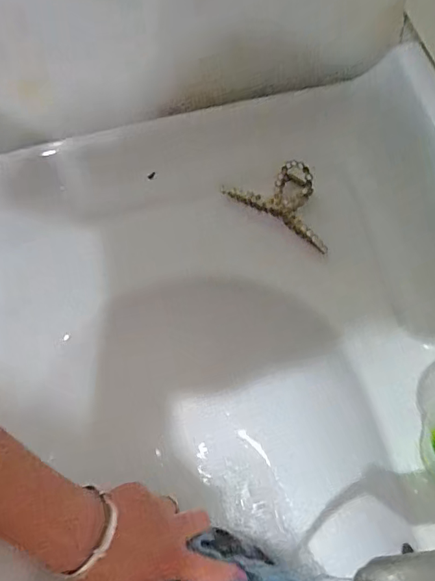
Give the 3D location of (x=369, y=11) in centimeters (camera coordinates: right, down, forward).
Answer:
(13.2, -24.1, 42.2)

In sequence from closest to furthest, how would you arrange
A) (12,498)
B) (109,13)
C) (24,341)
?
(12,498)
(109,13)
(24,341)

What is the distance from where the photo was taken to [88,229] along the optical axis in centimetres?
44.3

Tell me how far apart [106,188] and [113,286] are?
0.089m

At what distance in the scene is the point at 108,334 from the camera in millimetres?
442

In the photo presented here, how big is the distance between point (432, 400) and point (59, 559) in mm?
295

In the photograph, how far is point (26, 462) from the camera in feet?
1.046

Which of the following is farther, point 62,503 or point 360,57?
point 360,57

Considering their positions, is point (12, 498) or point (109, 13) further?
point (109, 13)

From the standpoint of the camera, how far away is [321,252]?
41.1cm

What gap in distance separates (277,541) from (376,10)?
1.592 feet

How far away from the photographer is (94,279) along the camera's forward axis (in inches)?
17.54

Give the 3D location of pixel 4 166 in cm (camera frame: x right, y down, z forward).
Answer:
(-18.4, -10.7, 43.0)

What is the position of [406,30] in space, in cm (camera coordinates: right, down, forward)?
(17.9, -24.5, 45.9)

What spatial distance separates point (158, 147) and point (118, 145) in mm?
36

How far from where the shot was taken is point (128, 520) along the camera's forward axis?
1.211 feet

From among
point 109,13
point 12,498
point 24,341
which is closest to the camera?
point 12,498

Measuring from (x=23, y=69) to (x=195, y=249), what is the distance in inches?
7.88

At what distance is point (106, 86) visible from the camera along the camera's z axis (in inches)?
17.08

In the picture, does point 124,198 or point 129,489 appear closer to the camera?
point 129,489

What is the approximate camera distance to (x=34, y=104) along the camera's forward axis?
1.432 feet

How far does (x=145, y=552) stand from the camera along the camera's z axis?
363mm
